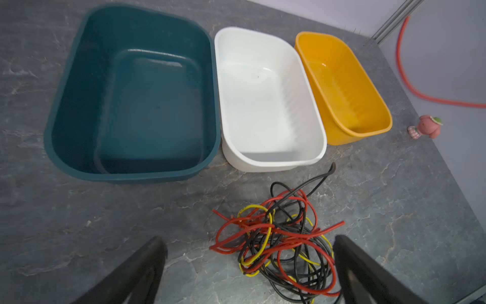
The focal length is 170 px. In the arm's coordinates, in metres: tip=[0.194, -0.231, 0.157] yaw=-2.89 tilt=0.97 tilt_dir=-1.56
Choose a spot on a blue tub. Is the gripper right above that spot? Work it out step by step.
Blue tub: at (83, 105)
Going straight down, the gripper lands at: (207, 244)
Offset right in the picture ≈ -0.164 m
Offset up in the picture ≈ 0.140 m
Picture right, in the arm's axes = (cos(yaw), sin(yaw)) = (cos(-2.89), sin(-2.89)) = (-0.969, -0.249)
Picture up, in the arm's axes = (-sin(yaw), cos(yaw)) = (0.249, -0.969)
Move = offset right · picture right + offset up · picture up = -0.164 · (-0.969, -0.249) + 0.140 · (0.249, -0.969) = (0.194, -0.095) m
Target = tip + move = (0.194, -0.231) + (0.194, -0.095) = (0.388, -0.326) m
Length of the move = √(0.194² + (-0.095)²) = 0.216 m
Lined up (within 0.02 m)? 0.216 ≥ 0.02, so no
